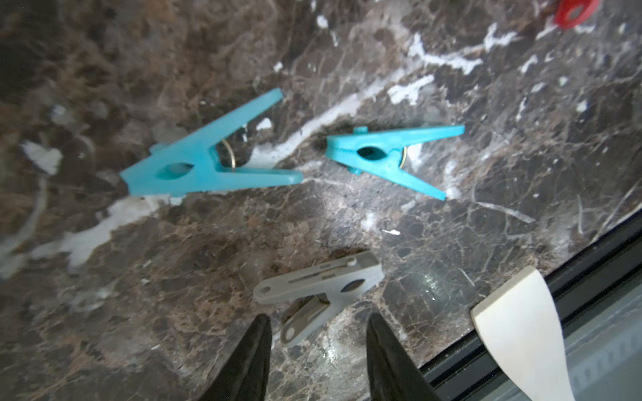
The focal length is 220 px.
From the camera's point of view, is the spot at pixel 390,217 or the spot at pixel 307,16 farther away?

The spot at pixel 390,217.

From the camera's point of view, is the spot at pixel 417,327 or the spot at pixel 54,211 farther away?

The spot at pixel 417,327.

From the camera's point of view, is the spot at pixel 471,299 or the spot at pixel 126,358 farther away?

The spot at pixel 471,299.

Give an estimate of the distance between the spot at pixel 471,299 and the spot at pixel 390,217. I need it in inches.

3.1in.

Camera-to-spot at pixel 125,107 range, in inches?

2.9in.

